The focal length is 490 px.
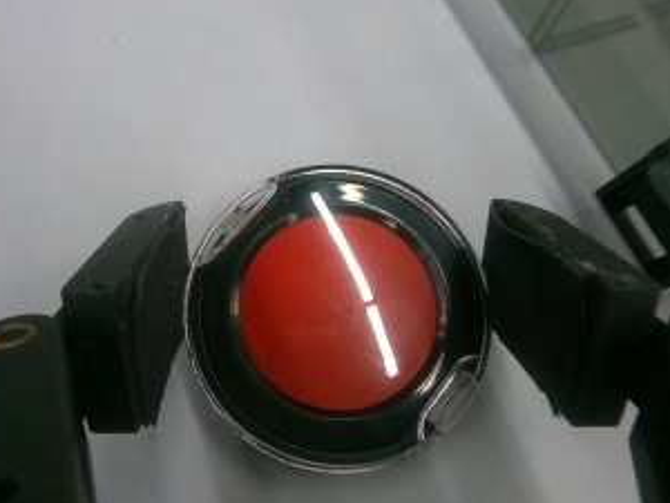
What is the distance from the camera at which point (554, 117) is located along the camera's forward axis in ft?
0.434

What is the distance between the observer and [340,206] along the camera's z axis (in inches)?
3.66

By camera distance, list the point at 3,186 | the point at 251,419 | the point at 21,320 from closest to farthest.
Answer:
the point at 21,320
the point at 251,419
the point at 3,186

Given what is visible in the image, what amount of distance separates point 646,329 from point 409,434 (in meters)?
0.040

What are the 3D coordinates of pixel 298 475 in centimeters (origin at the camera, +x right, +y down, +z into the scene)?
(-0.7, 4.4, 9.6)

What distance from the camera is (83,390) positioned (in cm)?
6.6

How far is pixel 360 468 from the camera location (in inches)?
3.27

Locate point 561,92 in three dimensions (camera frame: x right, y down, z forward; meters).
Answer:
(0.061, -0.043, 0.134)

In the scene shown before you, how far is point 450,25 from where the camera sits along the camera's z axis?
141 millimetres

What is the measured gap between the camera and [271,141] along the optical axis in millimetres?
123

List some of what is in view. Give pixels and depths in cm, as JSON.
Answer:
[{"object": "red button", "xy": [338, 314], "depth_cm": 8.8}]

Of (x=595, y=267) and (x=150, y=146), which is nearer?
(x=595, y=267)

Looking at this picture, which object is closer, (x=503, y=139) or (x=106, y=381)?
(x=106, y=381)

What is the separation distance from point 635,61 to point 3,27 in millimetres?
178

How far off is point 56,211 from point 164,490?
2.67 inches

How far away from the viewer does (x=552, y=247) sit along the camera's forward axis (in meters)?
0.076

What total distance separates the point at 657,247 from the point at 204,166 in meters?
0.106

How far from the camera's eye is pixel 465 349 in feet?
0.294
